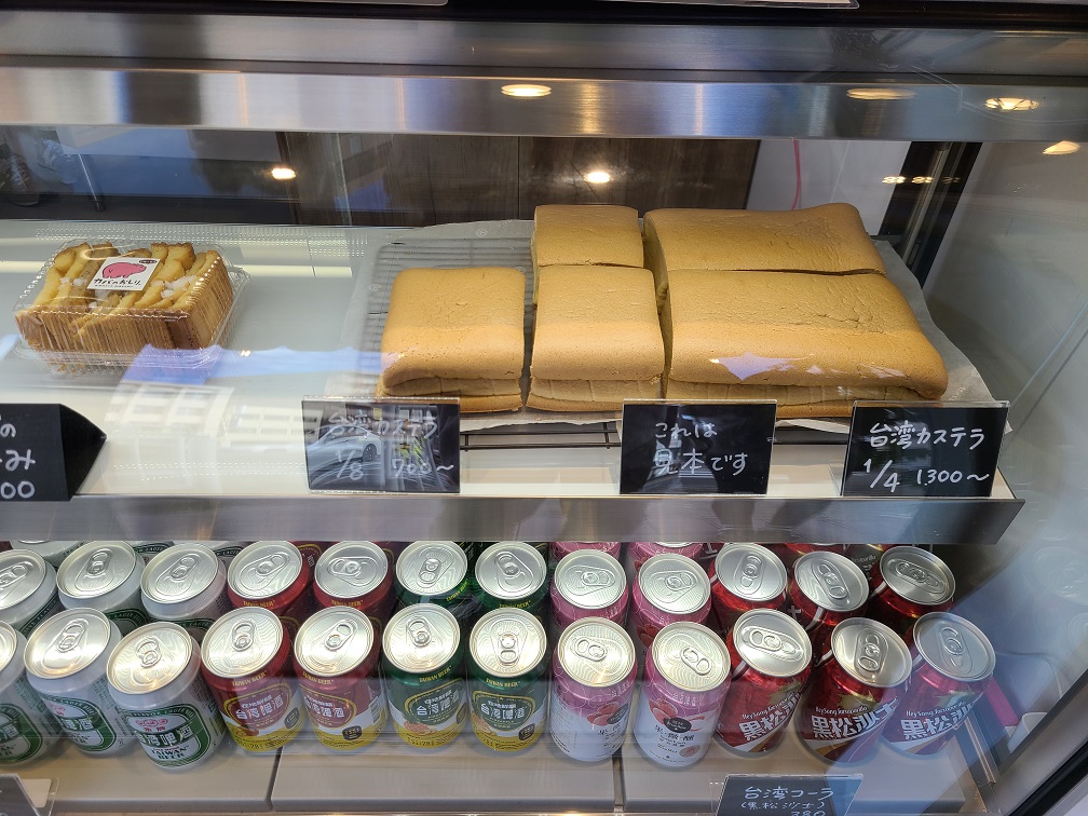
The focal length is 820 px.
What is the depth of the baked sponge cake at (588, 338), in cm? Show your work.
Edge pixels: (596, 265), (596, 411)
True span ≈ 10.9 cm
Span in pixels = 411 - 265 = 146 px
Depth = focal length × true span / span in pixels = 820 × 10.9 / 146 = 61.2 cm
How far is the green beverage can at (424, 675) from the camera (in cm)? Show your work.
Edge pixels: (417, 604), (431, 747)
True span ≈ 11.7 cm
Span in pixels = √((431 - 417)² + (747 - 604)²) = 144 px
Depth = focal length × true span / span in pixels = 820 × 11.7 / 144 = 66.6 cm
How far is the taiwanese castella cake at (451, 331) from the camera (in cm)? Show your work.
Edge pixels: (381, 339), (525, 339)
True span ≈ 10.6 cm
Span in pixels = 525 - 381 = 144 px
Depth = focal length × true span / span in pixels = 820 × 10.6 / 144 = 60.4 cm
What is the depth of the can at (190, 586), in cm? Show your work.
Edge pixels: (197, 543), (197, 642)
True span ≈ 8.5 cm
Span in pixels = 642 - 543 = 99 px
Depth = focal length × true span / span in pixels = 820 × 8.5 / 99 = 70.4 cm
